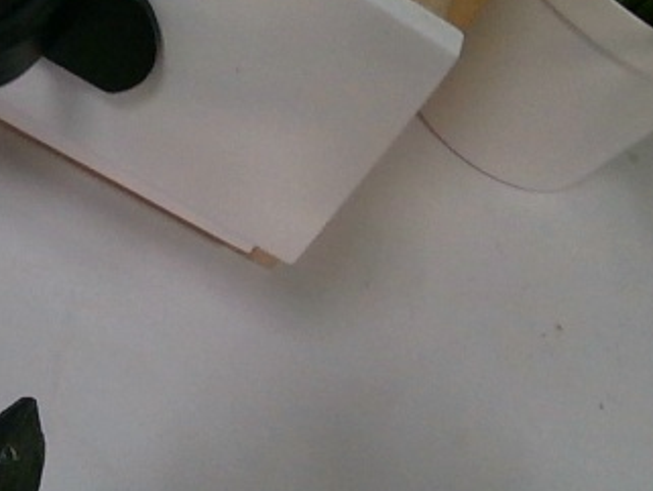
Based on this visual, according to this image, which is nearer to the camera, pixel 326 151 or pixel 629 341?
pixel 326 151

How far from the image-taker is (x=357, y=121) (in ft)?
0.566

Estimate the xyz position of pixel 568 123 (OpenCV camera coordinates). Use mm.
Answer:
(123, -62, 417)

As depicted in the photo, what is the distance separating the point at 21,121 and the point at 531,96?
278 millimetres

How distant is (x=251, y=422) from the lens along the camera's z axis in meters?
0.314

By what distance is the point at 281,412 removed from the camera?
0.323 metres

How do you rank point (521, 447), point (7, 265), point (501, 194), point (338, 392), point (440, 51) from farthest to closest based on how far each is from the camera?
point (501, 194) → point (521, 447) → point (338, 392) → point (7, 265) → point (440, 51)

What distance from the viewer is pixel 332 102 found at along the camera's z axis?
171 millimetres

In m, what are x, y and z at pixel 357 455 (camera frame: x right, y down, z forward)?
(0.012, 0.084, 0.328)

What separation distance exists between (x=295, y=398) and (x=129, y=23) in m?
0.198

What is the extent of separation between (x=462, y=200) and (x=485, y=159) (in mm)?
29

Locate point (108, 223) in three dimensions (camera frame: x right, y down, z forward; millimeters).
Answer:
(-91, -9, 333)

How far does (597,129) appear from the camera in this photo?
41.9 centimetres

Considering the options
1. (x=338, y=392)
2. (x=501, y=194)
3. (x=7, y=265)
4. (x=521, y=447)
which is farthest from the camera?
(x=501, y=194)

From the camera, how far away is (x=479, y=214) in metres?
0.445

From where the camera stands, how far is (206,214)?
0.207m

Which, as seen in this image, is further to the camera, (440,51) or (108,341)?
(108,341)

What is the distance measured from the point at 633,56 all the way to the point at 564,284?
0.133 m

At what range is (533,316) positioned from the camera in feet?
1.380

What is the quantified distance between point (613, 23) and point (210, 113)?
0.786 ft

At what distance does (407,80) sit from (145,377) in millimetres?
185

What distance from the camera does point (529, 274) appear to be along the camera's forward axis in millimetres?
437

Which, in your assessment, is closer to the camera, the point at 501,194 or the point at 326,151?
the point at 326,151
